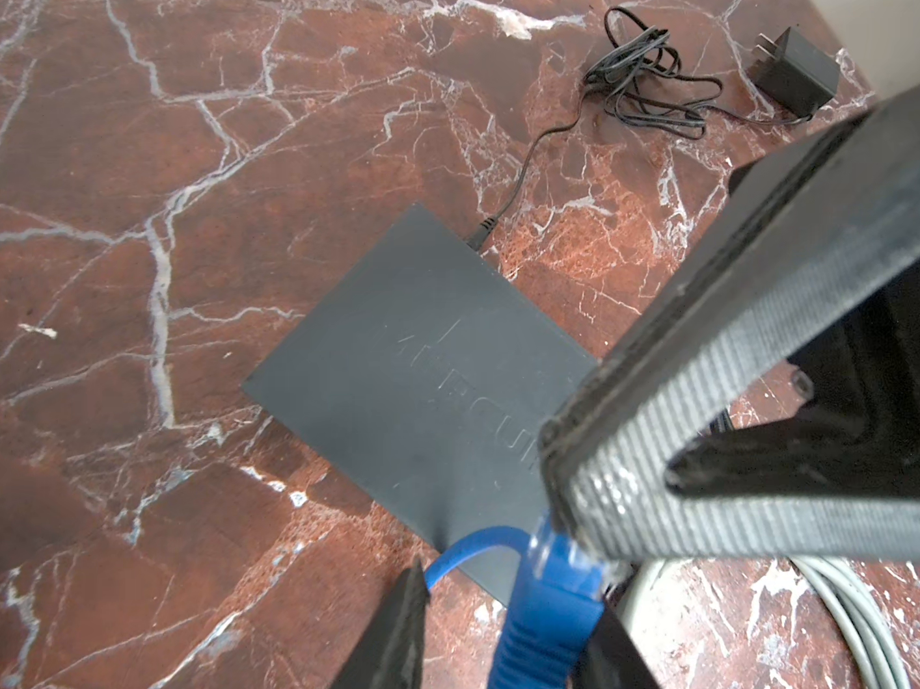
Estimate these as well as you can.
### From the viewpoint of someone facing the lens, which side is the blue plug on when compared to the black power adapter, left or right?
right

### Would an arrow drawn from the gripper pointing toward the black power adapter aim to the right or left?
right

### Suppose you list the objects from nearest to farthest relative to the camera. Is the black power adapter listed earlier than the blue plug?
no

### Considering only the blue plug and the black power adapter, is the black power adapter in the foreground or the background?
the background

